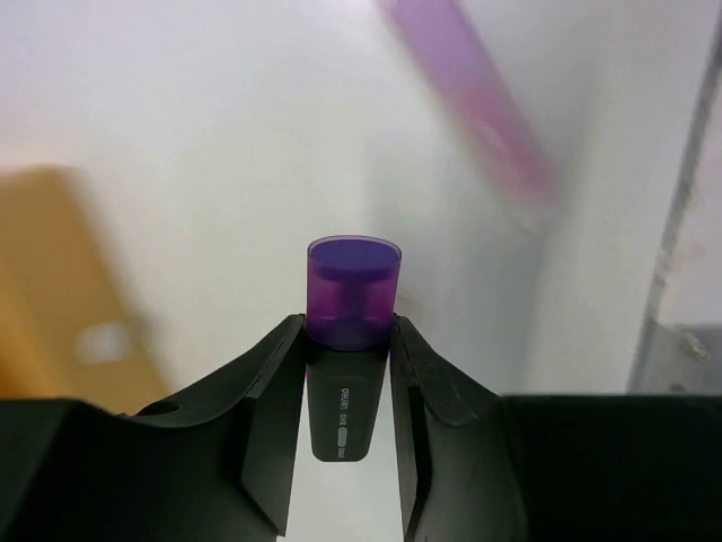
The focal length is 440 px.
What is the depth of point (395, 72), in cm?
18.8
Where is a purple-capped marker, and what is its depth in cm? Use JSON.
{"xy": [353, 282], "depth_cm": 12.4}
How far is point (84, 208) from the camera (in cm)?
23.7
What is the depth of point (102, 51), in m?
0.201
